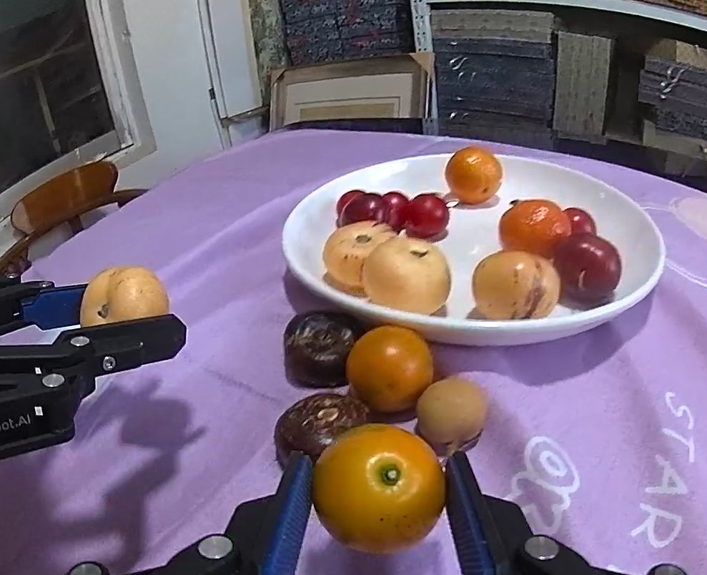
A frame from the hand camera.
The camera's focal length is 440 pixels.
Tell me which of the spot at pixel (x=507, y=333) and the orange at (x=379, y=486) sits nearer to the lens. orange at (x=379, y=486)
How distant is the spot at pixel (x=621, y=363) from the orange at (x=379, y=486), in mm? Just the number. 168
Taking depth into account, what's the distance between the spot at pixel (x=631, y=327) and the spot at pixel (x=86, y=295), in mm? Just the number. 284
